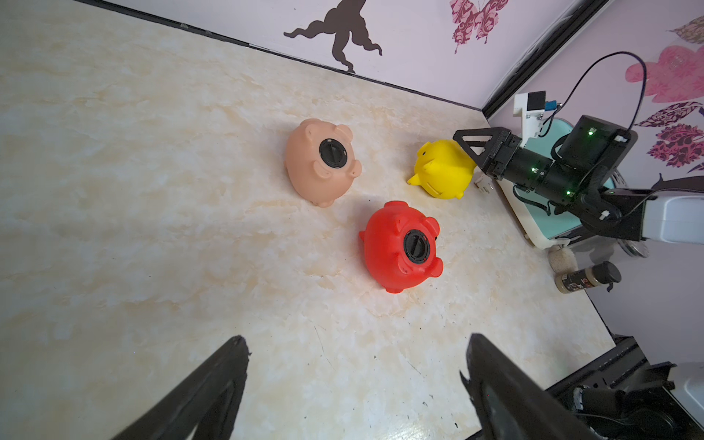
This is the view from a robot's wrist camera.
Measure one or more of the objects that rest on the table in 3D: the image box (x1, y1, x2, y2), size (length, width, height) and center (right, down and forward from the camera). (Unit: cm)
red piggy bank: [360, 201, 443, 294]; [10.6, 9.1, 10.2]; [6.2, 4.2, 36.4] cm
pink piggy bank: [285, 119, 362, 208]; [9.8, 8.6, 10.1]; [-5.2, -6.8, 37.2] cm

